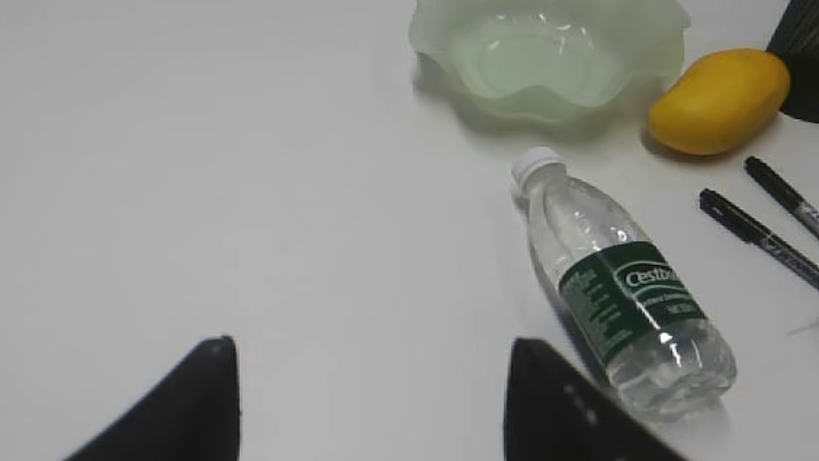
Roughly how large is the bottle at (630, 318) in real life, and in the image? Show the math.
Actual size ≈ 17.8 cm
Edge pixels: (518, 163), (697, 410)
Size in pixels = sqrt((697 - 518)^2 + (410 - 163)^2) = 305 px
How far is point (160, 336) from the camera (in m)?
0.408
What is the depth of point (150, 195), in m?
0.485
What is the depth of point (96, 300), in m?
0.426
